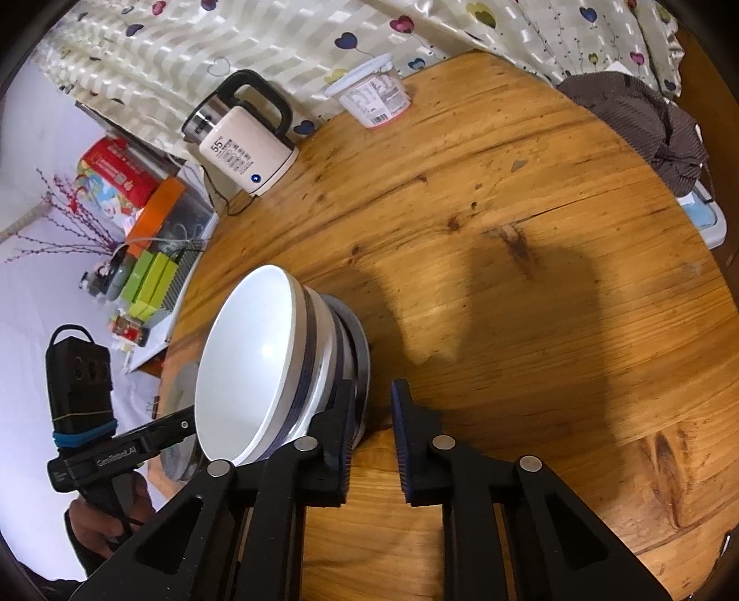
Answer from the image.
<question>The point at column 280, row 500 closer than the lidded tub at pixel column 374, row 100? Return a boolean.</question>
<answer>true</answer>
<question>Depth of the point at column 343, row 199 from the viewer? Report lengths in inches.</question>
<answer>about 12.0 in</answer>
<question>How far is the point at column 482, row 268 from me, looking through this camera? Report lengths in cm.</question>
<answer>about 16.5 cm</answer>
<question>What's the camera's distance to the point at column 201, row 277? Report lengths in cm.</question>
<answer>about 53.0 cm</answer>
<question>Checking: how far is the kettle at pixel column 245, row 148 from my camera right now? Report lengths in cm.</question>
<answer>about 43.9 cm</answer>
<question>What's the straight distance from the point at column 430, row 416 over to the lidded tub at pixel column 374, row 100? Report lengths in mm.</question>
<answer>about 396 mm</answer>
